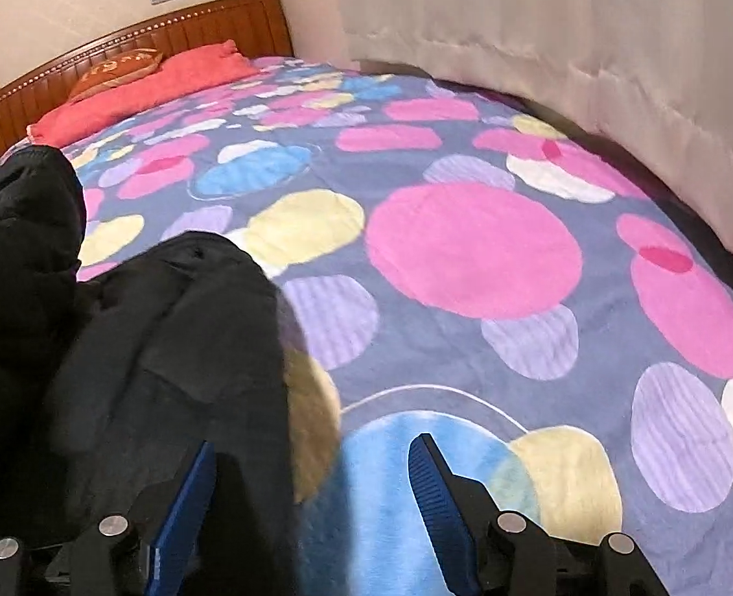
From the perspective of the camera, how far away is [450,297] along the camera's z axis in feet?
0.794

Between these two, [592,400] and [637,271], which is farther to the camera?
[637,271]

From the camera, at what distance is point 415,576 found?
4.97 inches

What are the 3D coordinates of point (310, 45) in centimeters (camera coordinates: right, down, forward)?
(-18.0, -100.0, 132.1)

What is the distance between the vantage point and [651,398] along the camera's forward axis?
0.175 metres

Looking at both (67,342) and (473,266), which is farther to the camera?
(473,266)

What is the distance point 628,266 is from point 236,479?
0.959 ft

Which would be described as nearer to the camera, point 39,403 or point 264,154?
point 39,403

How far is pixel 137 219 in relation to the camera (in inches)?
15.22

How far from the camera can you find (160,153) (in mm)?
561

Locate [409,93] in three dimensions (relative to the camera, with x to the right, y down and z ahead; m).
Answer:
(0.088, -0.372, 0.653)

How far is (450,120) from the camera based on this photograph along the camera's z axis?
0.521 meters

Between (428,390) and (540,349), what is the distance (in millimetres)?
70

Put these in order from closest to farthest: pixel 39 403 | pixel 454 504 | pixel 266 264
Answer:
1. pixel 454 504
2. pixel 39 403
3. pixel 266 264

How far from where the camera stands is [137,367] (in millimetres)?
154

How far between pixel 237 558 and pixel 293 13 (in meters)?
1.809

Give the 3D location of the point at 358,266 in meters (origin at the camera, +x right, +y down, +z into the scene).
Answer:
(-0.005, -0.021, 0.271)

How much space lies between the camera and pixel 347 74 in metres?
0.943

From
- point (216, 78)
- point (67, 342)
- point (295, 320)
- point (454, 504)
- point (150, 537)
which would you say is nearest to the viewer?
point (150, 537)

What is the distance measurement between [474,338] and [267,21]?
5.996 ft

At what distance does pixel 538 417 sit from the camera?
0.576 ft

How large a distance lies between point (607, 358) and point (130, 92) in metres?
1.475

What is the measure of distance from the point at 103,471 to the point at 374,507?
113 millimetres
